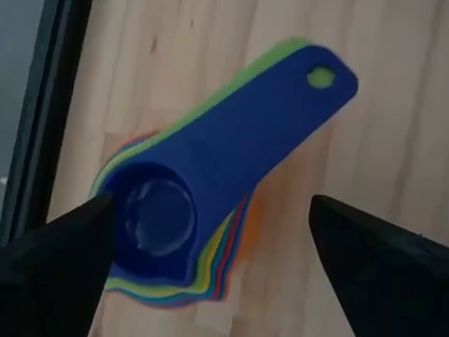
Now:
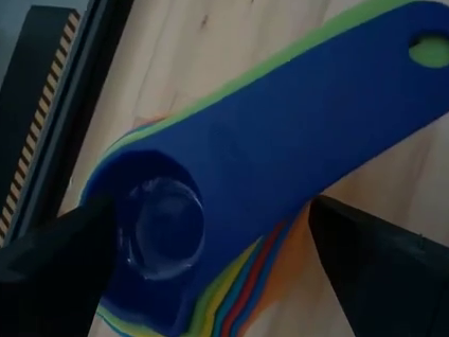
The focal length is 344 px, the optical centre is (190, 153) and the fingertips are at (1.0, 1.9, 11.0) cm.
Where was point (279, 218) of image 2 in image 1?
[242, 195]
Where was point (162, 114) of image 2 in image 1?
[141, 132]
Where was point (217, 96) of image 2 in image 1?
[189, 119]
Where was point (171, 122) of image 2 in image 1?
[158, 140]
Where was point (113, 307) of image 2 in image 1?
[130, 276]
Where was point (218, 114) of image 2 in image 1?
[192, 133]
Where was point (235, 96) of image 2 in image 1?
[202, 119]
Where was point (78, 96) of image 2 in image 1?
[52, 115]
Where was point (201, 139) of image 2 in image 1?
[183, 150]
